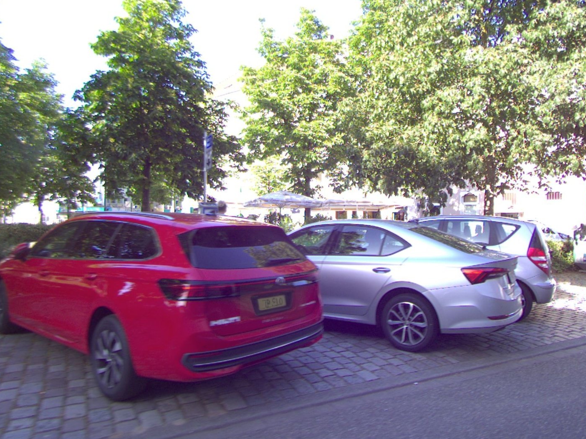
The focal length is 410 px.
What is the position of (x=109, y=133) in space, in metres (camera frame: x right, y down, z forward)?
(-5.30, -2.39, 12.03)

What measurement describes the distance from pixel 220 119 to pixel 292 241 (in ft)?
37.4

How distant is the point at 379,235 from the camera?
490 centimetres

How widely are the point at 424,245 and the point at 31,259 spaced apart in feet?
14.3

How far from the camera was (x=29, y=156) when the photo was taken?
24610mm

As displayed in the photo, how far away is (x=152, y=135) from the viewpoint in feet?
42.5

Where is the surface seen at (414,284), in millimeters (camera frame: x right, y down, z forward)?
(1355, 701, 4541)

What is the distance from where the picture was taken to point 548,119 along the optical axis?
28.7ft

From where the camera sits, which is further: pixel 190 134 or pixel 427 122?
pixel 190 134

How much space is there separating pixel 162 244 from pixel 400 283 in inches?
111

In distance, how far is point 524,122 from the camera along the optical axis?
915 centimetres

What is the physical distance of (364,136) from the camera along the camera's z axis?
34.5 feet

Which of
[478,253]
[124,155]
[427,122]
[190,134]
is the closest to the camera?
[478,253]

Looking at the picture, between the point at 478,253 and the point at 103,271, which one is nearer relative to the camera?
the point at 103,271

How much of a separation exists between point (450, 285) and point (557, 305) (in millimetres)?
4106

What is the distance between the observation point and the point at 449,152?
31.8 ft

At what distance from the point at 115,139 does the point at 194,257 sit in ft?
33.7

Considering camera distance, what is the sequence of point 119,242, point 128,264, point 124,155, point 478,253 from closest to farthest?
point 128,264 < point 119,242 < point 478,253 < point 124,155

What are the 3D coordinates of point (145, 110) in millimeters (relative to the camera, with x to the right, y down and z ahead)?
(-3964, -2825, 11181)

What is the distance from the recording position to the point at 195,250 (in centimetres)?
300

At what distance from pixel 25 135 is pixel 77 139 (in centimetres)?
1243

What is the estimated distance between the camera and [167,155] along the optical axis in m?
14.5

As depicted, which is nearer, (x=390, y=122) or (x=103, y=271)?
(x=103, y=271)
